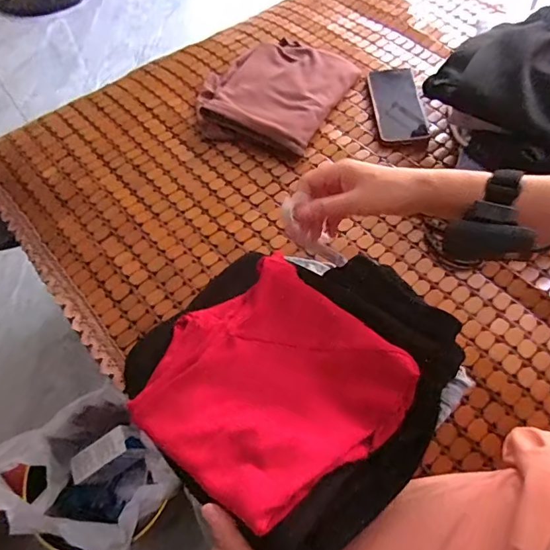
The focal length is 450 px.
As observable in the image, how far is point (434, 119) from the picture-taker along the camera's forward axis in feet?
2.325

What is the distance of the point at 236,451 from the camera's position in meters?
0.374

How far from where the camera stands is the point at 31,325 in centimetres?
101.8

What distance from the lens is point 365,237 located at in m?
0.603

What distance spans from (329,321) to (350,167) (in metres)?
0.150

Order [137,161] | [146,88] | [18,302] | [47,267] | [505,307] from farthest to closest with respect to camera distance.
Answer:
[18,302]
[146,88]
[137,161]
[47,267]
[505,307]

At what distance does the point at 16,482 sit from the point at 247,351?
412 millimetres

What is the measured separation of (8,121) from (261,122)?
1.067 metres

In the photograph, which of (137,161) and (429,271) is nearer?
(429,271)

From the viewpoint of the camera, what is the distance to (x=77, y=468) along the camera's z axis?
68.2 cm

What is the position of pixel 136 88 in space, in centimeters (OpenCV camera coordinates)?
(-23.3, -31.4, 76.3)

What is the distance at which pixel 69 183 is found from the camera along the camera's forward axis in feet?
2.200

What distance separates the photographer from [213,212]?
635 mm

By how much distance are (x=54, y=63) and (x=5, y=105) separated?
27.3cm

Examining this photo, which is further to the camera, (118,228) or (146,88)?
(146,88)

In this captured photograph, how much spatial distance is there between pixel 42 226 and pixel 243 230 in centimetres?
28.6

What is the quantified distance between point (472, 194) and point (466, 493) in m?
0.269

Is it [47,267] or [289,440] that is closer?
[289,440]

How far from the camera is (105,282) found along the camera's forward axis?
1.934ft

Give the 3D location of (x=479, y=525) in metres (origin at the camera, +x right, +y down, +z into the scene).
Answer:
(0.171, 0.210, 0.376)

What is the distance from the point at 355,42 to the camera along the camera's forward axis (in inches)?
31.78

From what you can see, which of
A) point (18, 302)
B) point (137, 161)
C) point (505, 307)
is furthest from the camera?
point (18, 302)

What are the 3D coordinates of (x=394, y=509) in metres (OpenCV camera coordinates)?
(0.106, 0.207, 0.398)
